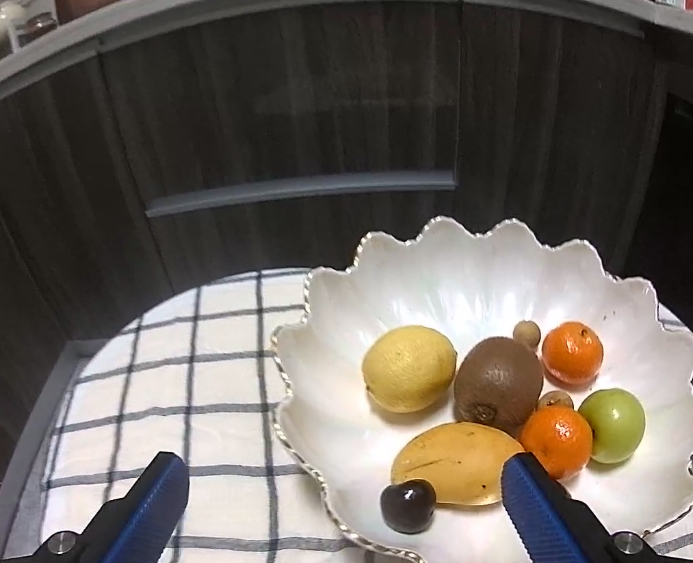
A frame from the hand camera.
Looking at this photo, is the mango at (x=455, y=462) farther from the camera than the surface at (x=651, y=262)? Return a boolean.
false
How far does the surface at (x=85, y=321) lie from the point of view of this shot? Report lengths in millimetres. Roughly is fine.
924 millimeters
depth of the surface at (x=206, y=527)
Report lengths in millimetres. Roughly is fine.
217 millimeters
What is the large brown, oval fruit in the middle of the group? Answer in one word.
Kiwi
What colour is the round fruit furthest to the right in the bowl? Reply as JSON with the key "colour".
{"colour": "green"}
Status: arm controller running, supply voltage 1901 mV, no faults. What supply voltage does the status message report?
The reported supply voltage is 1901 mV.
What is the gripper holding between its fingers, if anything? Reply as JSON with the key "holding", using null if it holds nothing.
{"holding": null}
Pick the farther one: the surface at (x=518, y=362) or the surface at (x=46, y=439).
the surface at (x=46, y=439)
